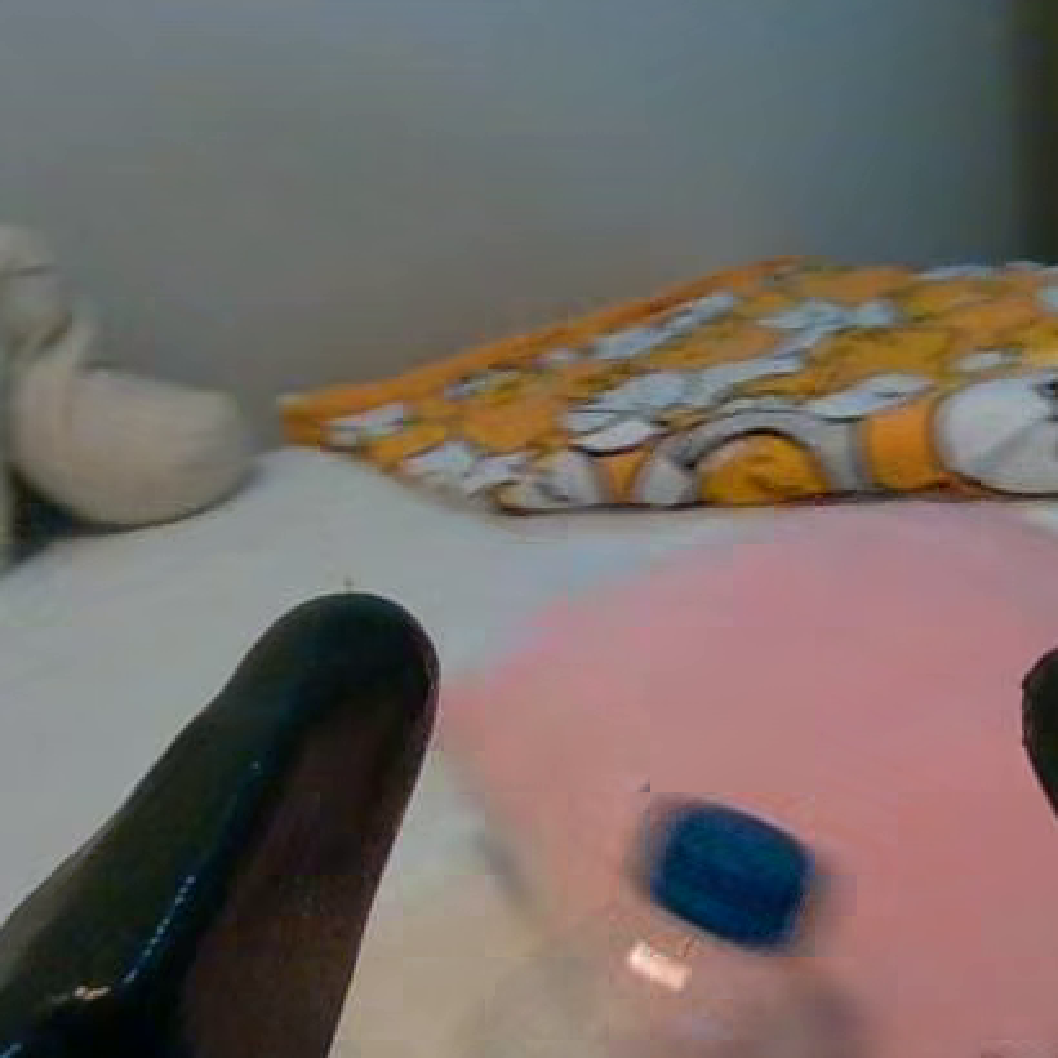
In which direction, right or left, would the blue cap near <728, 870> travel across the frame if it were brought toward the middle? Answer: left
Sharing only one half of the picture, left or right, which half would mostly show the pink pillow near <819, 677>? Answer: right
